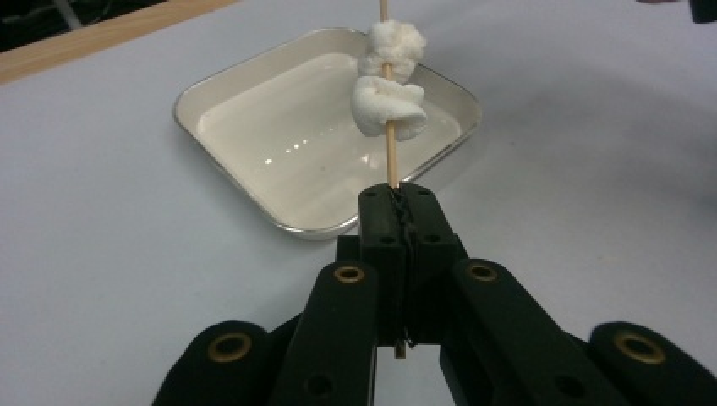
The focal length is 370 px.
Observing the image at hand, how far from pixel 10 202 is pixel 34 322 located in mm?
85

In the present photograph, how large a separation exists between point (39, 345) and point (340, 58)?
9.92 inches

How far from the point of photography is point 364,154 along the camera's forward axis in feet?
0.738

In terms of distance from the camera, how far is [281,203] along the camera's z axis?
0.202 m

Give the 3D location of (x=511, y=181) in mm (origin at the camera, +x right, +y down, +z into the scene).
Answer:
(89, -13, 214)

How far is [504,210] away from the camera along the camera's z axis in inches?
7.95

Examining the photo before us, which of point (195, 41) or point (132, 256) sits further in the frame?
point (195, 41)

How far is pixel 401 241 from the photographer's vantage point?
0.080 m

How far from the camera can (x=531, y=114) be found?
251 mm

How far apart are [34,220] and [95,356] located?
0.310 ft

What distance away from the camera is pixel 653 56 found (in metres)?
0.296

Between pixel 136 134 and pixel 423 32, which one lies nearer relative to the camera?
pixel 136 134

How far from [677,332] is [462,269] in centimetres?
15.7

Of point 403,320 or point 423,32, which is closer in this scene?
point 403,320

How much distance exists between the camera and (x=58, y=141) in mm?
235

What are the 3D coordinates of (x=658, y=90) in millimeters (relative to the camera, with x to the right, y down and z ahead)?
(221, -83, 268)

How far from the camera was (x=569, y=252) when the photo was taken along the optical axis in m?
0.186
